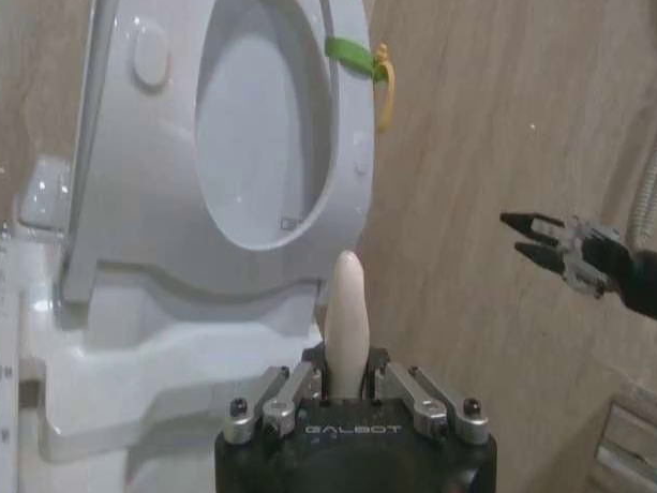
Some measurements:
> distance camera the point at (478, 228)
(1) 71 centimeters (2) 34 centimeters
1
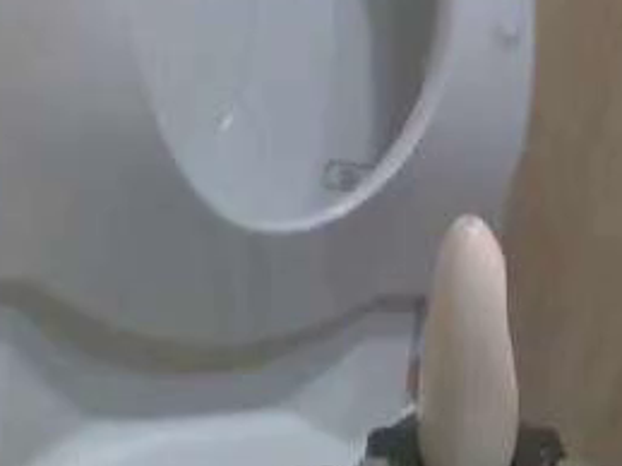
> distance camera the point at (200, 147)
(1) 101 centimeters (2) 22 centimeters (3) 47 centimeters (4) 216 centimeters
3
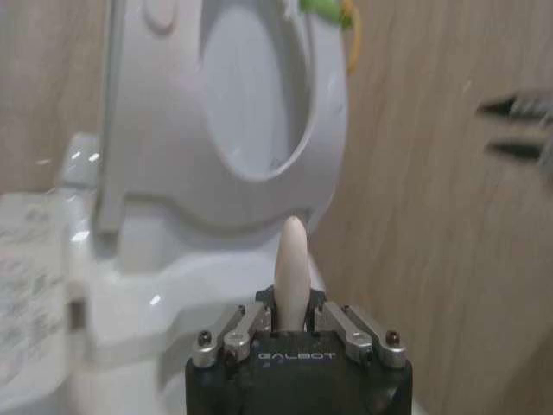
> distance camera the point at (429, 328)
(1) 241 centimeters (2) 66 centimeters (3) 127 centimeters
2
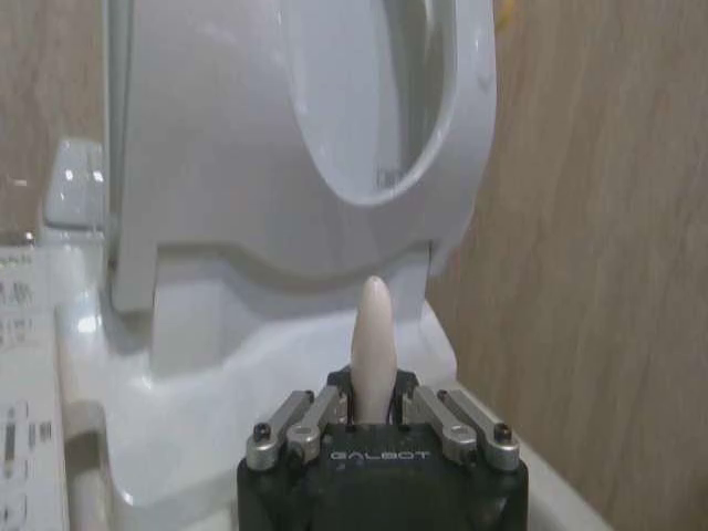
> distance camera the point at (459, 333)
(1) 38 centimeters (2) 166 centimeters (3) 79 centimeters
3
